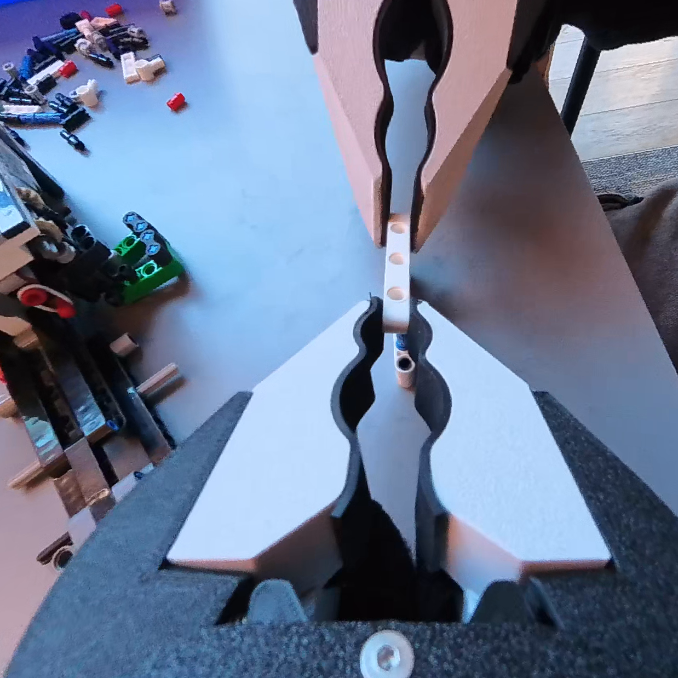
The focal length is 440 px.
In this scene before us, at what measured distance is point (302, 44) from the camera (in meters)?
0.281

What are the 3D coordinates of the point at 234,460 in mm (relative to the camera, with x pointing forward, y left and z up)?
(82, 18, -22)

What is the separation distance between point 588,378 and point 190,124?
246 millimetres

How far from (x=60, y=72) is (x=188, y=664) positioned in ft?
1.161

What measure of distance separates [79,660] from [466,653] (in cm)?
4.6

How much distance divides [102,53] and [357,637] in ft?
1.195

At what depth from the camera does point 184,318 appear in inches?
8.06

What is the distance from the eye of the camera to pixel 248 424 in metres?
0.090

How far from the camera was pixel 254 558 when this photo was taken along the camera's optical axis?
65mm

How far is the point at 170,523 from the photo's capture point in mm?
72

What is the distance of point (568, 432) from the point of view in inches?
3.18

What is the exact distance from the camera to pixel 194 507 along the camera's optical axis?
0.242 ft

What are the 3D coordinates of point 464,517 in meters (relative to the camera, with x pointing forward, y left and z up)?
(0.066, -0.020, -0.028)

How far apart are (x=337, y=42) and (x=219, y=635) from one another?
6.32 inches

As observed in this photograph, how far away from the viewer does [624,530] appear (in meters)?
0.062

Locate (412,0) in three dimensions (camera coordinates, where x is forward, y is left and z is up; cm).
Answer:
(16.8, -2.9, 12.6)

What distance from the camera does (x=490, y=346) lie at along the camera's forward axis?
6.71 inches
